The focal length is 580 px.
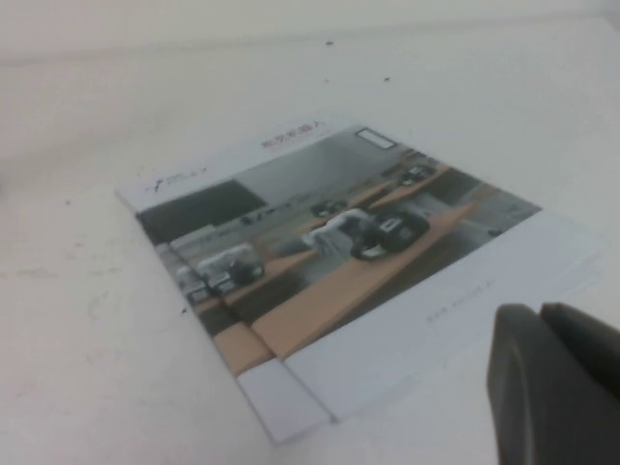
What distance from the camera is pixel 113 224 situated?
0.44 meters

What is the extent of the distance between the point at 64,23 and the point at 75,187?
362 mm

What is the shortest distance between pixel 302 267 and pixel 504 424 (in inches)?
10.68

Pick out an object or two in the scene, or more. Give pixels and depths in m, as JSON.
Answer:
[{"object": "robot brochure", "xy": [329, 263], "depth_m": 0.377}]

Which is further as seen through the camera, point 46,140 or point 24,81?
point 24,81

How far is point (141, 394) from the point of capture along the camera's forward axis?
305 millimetres

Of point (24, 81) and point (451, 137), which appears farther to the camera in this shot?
point (24, 81)

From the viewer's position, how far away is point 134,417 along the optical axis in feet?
0.97

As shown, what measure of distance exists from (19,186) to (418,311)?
1.189 ft

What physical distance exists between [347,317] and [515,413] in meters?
0.23

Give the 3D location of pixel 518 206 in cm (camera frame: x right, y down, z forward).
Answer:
(15.0, -2.2, 40.9)

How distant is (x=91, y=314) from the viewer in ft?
1.18

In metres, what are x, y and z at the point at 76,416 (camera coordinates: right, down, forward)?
(-0.114, 0.090, 0.299)

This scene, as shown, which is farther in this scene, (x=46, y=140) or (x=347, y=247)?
(x=46, y=140)

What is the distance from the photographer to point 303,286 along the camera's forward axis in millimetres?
360

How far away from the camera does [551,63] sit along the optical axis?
614mm

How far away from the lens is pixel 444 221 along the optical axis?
40.2cm

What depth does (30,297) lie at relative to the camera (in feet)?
1.24
